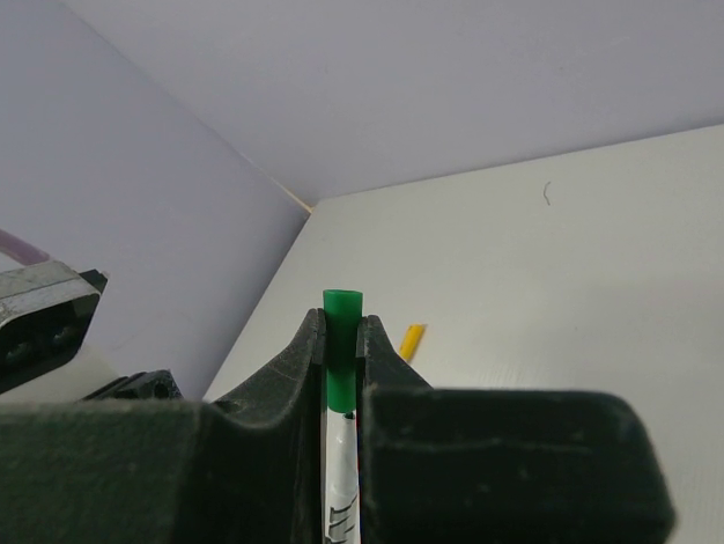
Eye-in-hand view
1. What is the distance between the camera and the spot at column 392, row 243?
24.6 in
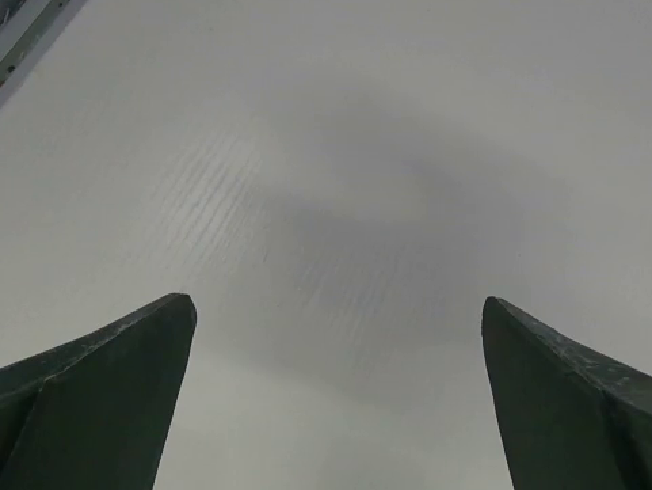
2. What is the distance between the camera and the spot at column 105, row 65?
11.5 in
